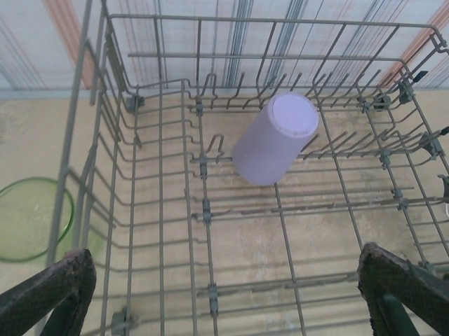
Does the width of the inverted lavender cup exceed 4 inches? no
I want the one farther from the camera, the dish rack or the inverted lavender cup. the dish rack
